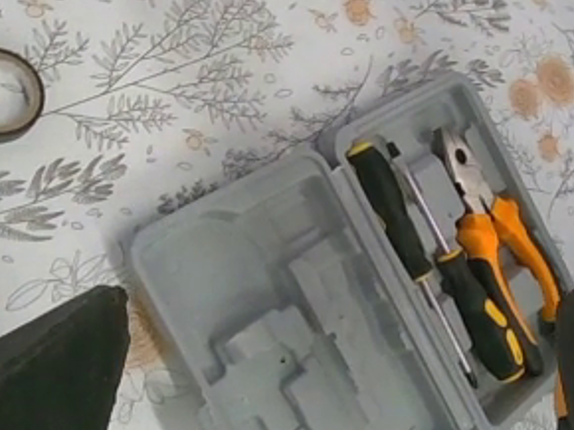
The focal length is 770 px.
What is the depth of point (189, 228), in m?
0.390
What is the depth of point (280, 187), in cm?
40.3
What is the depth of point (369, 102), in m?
0.472
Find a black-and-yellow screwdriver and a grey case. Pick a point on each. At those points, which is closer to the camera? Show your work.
Black-and-yellow screwdriver: at (499, 347), depth ≈ 44.8 cm
Grey case: at (341, 411), depth ≈ 40.0 cm
Comparison: 40.0 < 44.8
Answer: grey case
